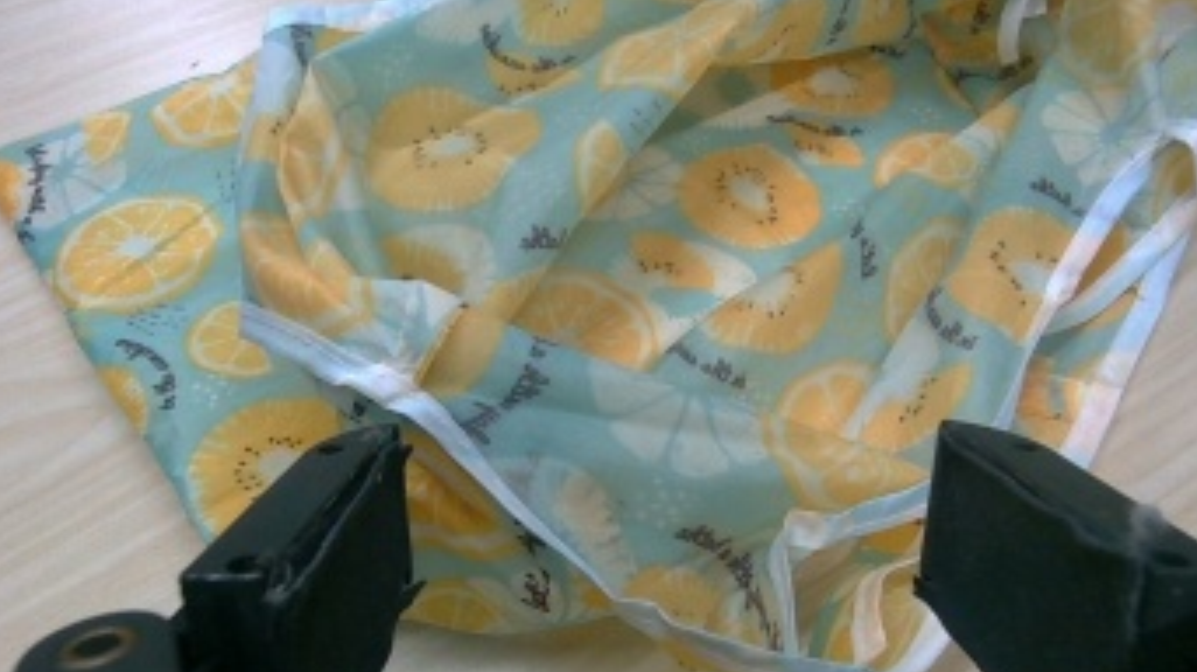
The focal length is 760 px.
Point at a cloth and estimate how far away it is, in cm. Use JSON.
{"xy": [666, 239], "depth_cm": 23.7}
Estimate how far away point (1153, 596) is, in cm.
6.2
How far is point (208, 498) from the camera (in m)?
0.194
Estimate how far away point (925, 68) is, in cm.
27.5
